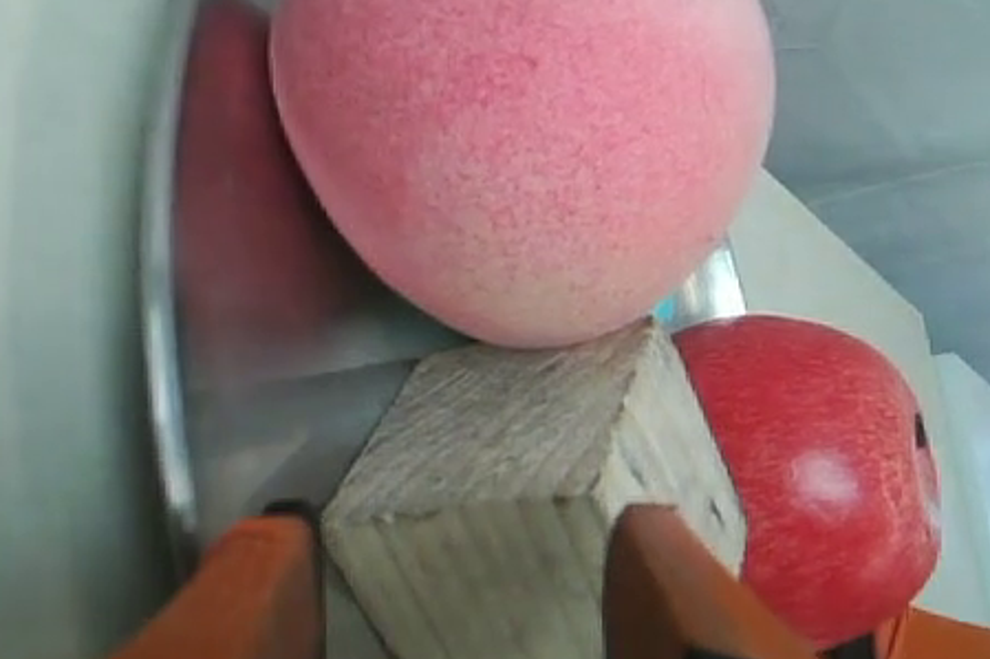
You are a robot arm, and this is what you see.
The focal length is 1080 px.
Say how far the tool tip is from the cube located at column 523, row 519. A rough figure will do. If it isn't there, say unknown.
Answer: 3cm.
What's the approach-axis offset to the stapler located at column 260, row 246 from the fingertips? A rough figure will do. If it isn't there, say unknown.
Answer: unknown
